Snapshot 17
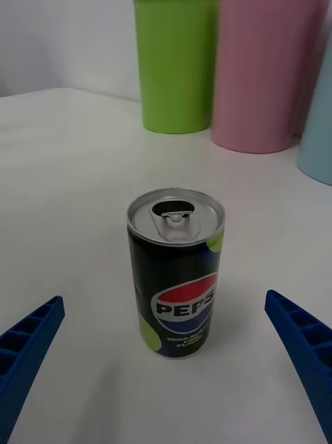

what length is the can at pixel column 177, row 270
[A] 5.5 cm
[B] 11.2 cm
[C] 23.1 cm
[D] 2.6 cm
B
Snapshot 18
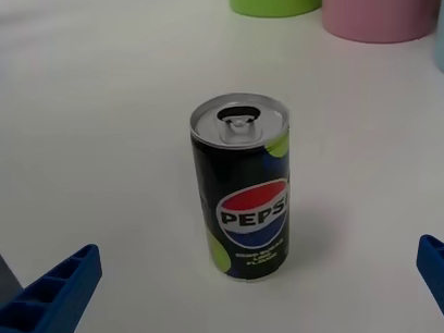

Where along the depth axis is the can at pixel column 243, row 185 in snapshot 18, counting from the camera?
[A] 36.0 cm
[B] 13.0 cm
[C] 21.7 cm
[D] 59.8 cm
C
